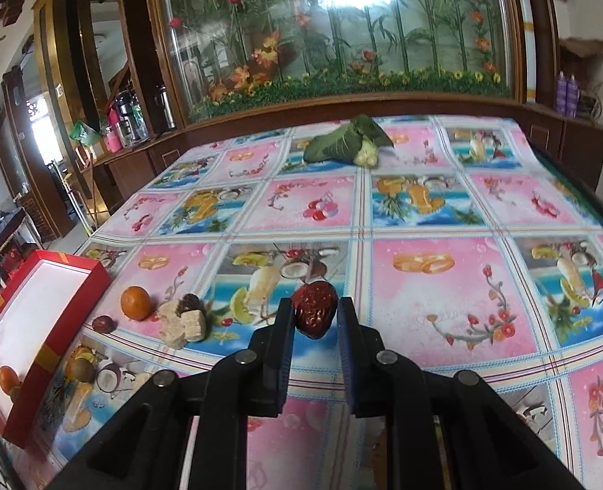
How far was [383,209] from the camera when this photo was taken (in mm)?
285

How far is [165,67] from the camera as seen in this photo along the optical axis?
1.111 metres

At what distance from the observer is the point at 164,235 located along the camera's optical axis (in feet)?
1.093

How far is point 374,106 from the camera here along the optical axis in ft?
3.440

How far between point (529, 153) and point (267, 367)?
1.751 ft

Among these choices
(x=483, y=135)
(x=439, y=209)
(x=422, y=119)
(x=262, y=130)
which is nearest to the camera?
(x=439, y=209)

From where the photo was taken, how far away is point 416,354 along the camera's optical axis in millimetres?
151

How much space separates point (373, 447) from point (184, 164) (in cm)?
61.7

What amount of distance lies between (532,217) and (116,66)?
5.293 meters

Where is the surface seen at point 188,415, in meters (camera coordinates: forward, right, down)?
(0.066, -0.035, 0.053)

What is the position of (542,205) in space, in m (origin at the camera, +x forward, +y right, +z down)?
(0.234, 0.302, -0.048)

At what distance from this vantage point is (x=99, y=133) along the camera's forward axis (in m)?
1.445

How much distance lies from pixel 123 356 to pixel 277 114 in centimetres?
121.7

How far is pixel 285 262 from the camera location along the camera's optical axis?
24.5 cm

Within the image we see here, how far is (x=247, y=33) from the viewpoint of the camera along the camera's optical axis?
39.26 inches

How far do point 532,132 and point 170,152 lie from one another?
1.937 metres

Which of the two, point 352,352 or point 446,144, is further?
point 446,144

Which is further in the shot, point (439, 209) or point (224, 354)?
point (439, 209)

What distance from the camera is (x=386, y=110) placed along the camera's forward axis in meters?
1.047

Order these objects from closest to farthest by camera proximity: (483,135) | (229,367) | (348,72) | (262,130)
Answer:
(229,367) → (483,135) → (348,72) → (262,130)

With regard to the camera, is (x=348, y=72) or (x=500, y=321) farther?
(x=348, y=72)

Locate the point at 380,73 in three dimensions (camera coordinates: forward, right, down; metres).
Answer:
(1.027, 0.360, -0.795)

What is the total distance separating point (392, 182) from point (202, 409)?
0.335 m
